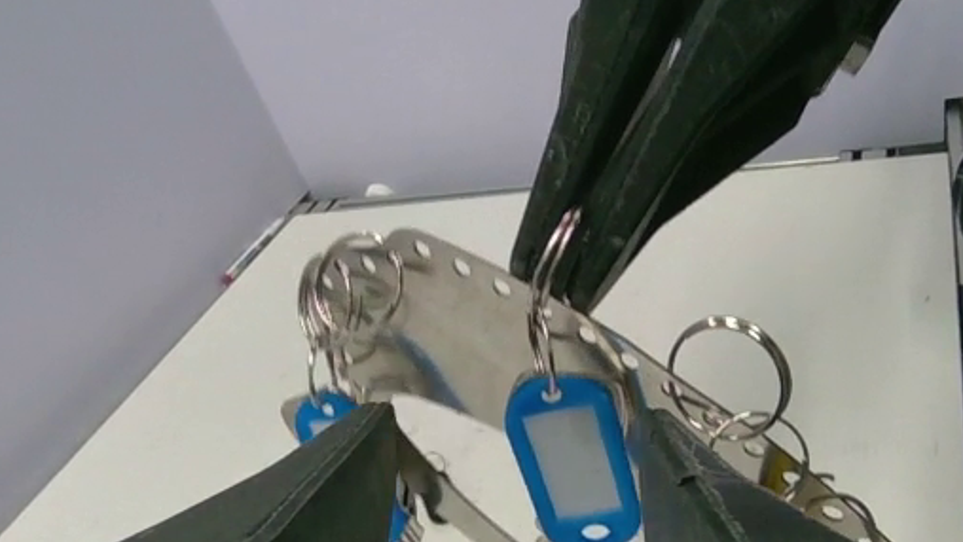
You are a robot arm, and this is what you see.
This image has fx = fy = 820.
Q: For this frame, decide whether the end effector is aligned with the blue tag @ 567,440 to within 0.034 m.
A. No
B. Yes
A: B
